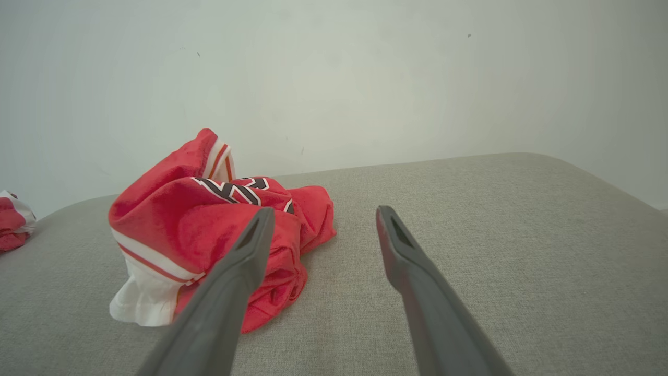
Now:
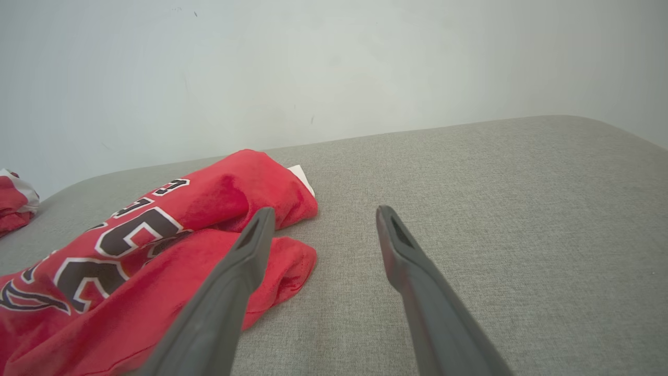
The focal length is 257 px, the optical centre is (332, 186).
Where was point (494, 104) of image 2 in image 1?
[467, 140]
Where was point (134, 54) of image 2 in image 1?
[137, 86]
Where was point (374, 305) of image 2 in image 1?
[351, 320]
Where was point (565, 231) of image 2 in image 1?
[514, 257]
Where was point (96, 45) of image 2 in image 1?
[101, 76]
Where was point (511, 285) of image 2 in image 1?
[466, 303]
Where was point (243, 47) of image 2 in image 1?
[241, 85]
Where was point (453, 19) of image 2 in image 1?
[429, 67]
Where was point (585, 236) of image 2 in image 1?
[530, 262]
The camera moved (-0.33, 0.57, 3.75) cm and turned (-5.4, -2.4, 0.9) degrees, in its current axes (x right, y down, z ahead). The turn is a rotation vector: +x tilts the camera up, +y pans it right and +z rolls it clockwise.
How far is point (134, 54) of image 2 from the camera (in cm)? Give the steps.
Same point in image 1: (137, 86)
Lens distortion: too large to triangulate
Depth by eye: about 54.1 cm
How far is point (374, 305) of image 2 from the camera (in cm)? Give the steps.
Same point in image 1: (351, 320)
Lens distortion: small
With the camera's turn undone = (351, 320) rotated by (5.4, 2.4, -0.9) degrees = (363, 291)
Shift in y = 291 - 305 = -14 px
Pixels from centre = 291 - 186 = 105 px
Depth = (focal length * move down - pixels from centre * move ahead) / shift = (257 * 0.57 - 105 * 3.75) / (-14) = (146.49 - 393.75) / (-14) = -247.26 / (-14) = 17.7 cm
